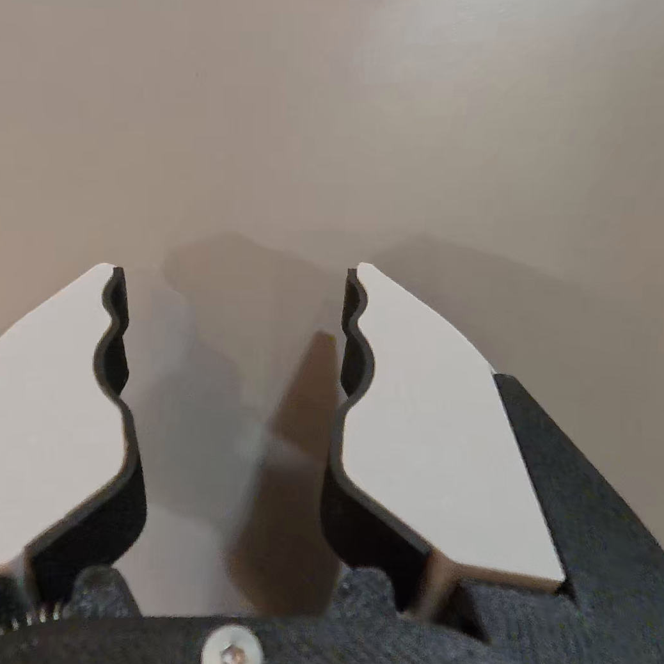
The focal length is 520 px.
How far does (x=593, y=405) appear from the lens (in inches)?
6.52

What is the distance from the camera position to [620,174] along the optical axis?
172mm

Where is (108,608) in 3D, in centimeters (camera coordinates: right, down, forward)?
(-2.5, 3.0, 5.5)

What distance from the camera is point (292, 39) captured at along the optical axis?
6.46 inches

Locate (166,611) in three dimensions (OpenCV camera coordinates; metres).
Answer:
(-0.049, 0.081, 0.147)

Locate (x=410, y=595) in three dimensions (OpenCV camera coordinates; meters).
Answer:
(0.009, 0.034, 0.072)

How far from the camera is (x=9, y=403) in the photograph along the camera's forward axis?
77mm

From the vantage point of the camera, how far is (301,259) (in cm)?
15.9

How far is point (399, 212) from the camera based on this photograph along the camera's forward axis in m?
0.164

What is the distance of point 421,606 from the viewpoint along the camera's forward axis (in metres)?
0.071

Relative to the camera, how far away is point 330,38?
165 millimetres

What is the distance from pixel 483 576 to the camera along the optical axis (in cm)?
6.6
